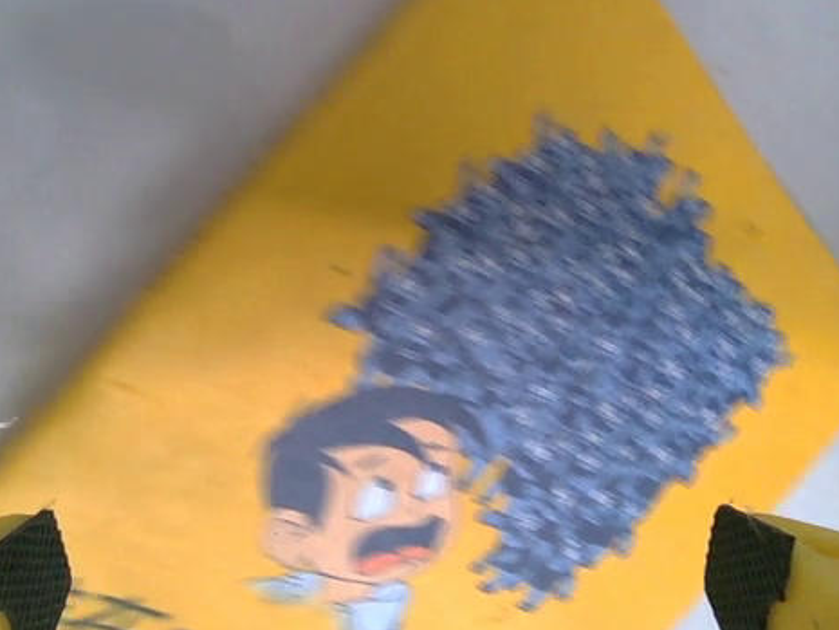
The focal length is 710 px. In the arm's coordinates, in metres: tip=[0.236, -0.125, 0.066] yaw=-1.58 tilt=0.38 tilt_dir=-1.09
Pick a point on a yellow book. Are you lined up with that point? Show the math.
Yellow book: at (480, 398)
Going straight down, the gripper lands at: (307, 417)
Gap right in the picture ≈ 0.035 m
Gap up in the picture ≈ -0.002 m
Picture right, in the arm's axes = (cos(yaw), sin(yaw)) = (cos(-1.58), sin(-1.58)) = (-0.009, -1.000)
Picture up, in the arm's axes = (-sin(yaw), cos(yaw)) = (1.000, -0.009)
Move = gap right × picture right + gap up × picture up = 0.035 × (-0.009, -1.000) + (-0.002) × (1.000, -0.009) = (-0.002, -0.035) m
Goal = tip + move = (0.236, -0.125) + (-0.002, -0.035) = (0.234, -0.160) m
Distance to move = √((-0.002)² + (-0.035)²) = 0.035 m
Lined up (within 0.02 m)? 0.035 ≥ 0.02, so no
